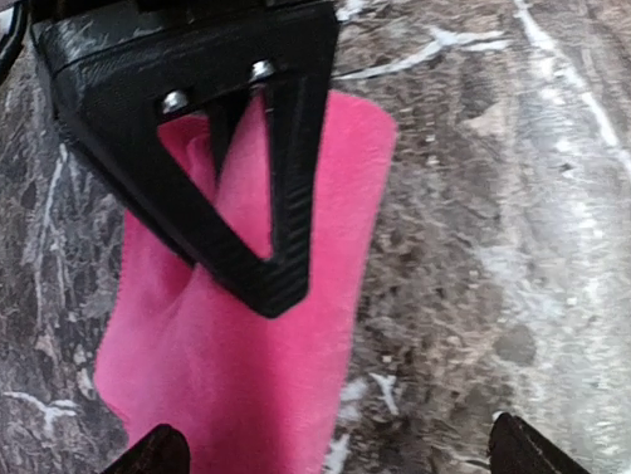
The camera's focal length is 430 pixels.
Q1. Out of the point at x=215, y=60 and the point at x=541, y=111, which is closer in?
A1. point at x=215, y=60

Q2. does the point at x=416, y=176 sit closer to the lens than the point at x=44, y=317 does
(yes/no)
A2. yes

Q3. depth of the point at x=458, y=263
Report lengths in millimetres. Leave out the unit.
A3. 151

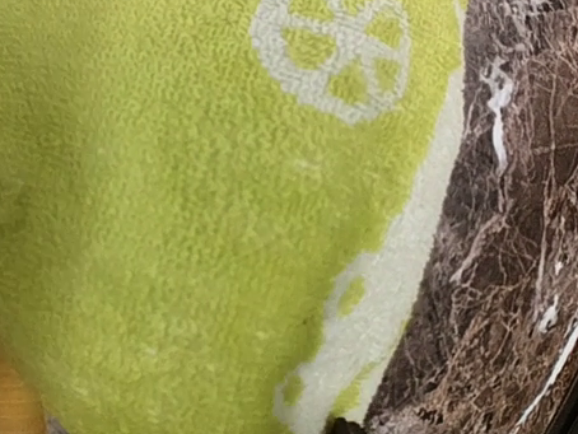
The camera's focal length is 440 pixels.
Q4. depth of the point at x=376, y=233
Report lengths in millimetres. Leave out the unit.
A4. 77

